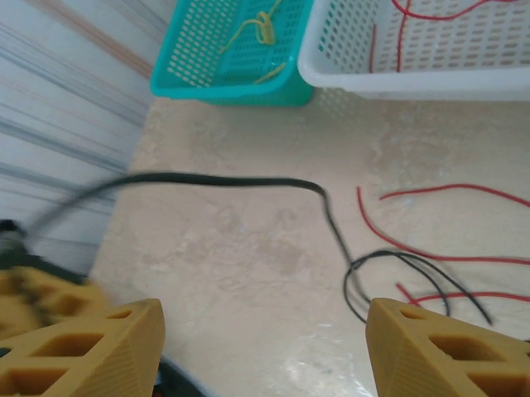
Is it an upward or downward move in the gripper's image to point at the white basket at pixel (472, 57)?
up

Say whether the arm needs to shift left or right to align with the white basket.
right

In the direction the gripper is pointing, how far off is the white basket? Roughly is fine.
about 309 millimeters

